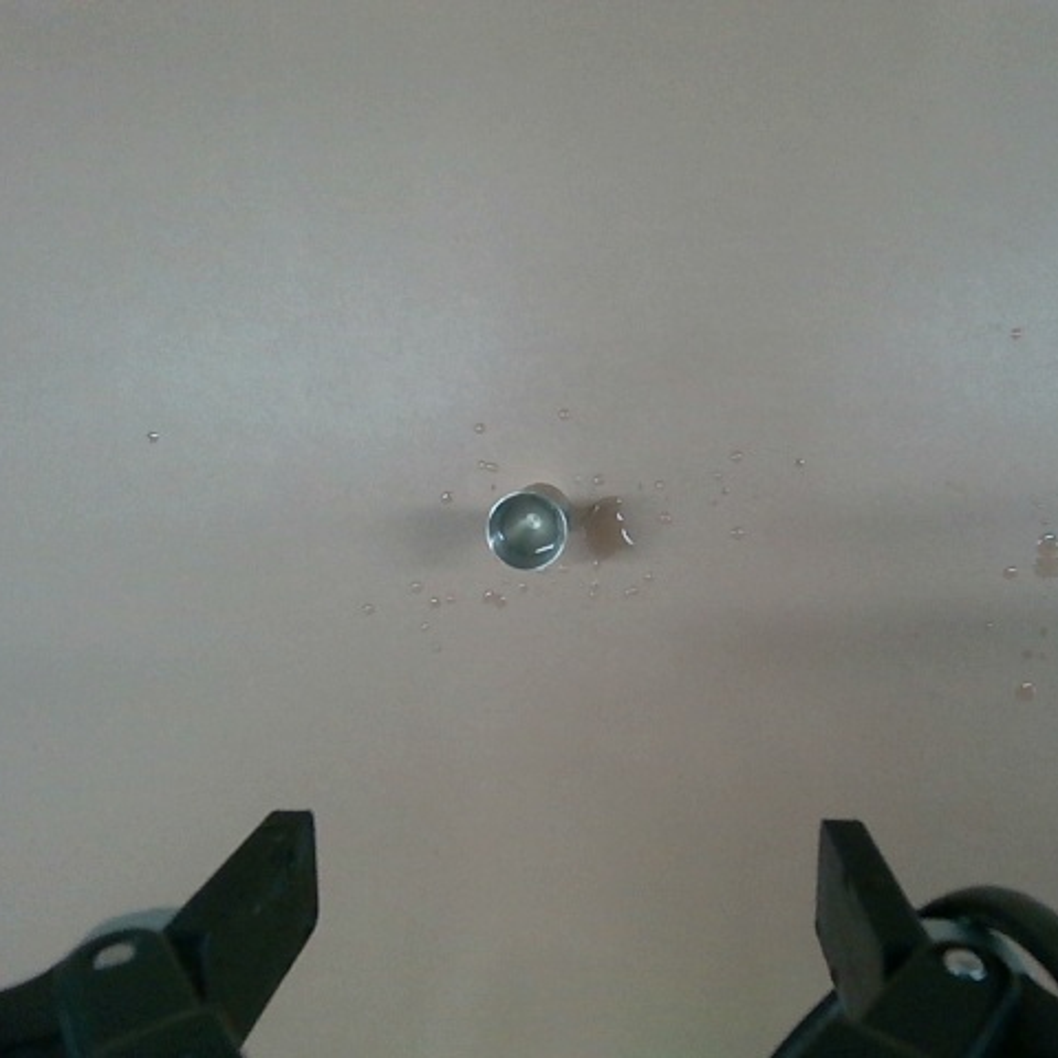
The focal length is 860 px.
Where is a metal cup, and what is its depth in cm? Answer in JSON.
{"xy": [530, 523], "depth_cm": 51.9}
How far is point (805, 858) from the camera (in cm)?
66.5
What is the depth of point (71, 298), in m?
0.60
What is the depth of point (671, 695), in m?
0.65
